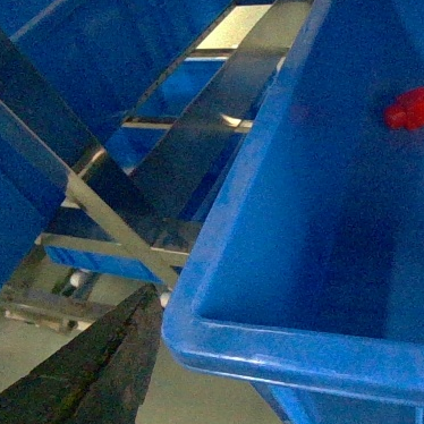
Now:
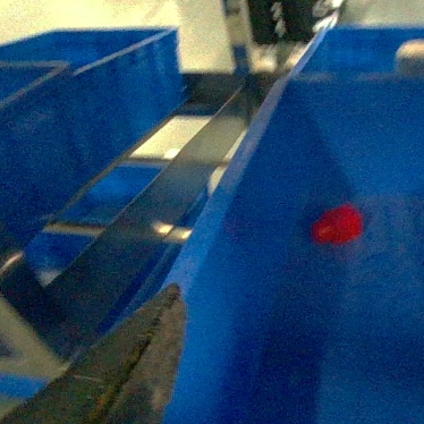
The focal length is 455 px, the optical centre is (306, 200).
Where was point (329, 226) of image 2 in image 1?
[402, 110]
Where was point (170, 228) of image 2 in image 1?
[240, 120]
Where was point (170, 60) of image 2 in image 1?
out of view
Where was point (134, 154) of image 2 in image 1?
[199, 47]
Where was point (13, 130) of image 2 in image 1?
[79, 26]
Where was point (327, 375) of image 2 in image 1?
[399, 260]
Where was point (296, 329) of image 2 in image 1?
[368, 216]
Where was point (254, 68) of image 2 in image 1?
out of view
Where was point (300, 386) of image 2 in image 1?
[373, 269]
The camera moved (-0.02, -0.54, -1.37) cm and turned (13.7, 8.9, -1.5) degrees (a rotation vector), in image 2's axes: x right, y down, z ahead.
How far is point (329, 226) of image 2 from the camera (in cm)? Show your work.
Same point in image 1: (402, 110)
Lens distortion: small
Corrected for the turn = (402, 110) rotated by (-13.7, -8.9, 1.5) degrees = (329, 222)
Shift in y = 222 - 226 = -4 px, too small to triangulate
Estimated depth ≈ 54.1 cm
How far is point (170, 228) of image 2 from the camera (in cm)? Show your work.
Same point in image 1: (240, 120)
Lens distortion: small
Corrected for the turn = (240, 120) rotated by (-13.7, -8.9, 1.5) degrees = (167, 226)
Shift in x = 167 - 170 = -3 px, too small to triangulate
Estimated depth ≈ 65.8 cm
